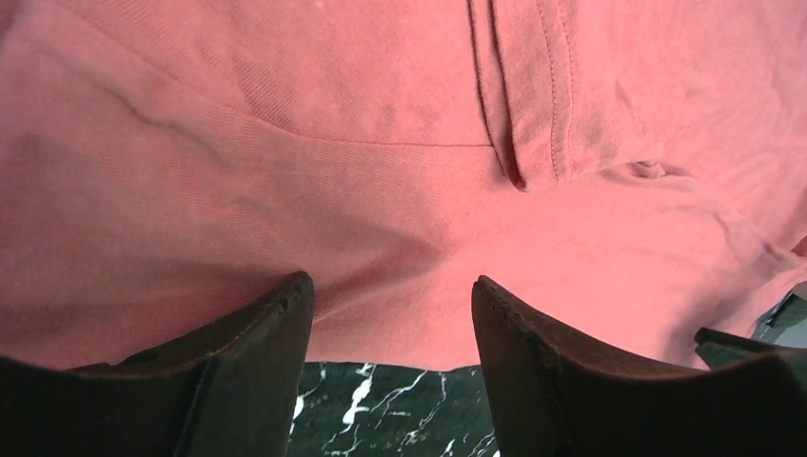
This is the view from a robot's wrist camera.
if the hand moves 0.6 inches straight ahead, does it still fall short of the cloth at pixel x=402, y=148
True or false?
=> true
